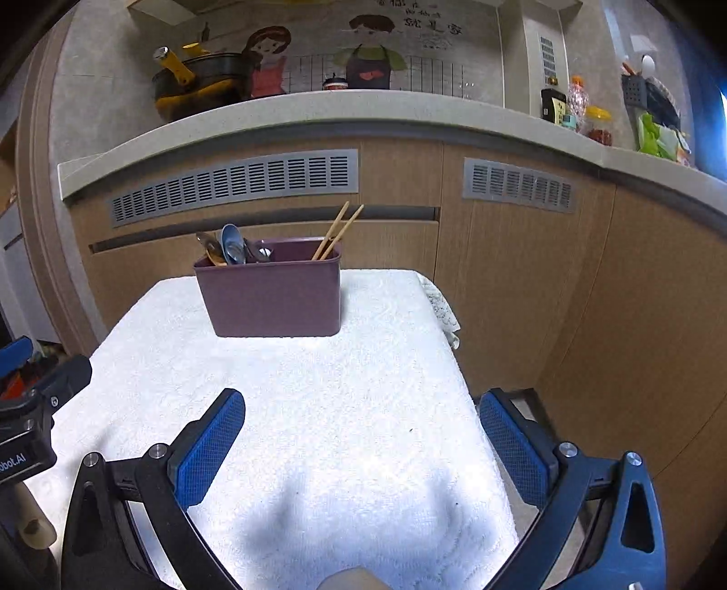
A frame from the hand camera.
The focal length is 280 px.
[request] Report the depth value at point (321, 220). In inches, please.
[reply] About 19.7 in.
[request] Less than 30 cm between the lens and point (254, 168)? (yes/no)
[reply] No.
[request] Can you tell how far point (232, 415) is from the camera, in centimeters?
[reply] About 9.4 cm.
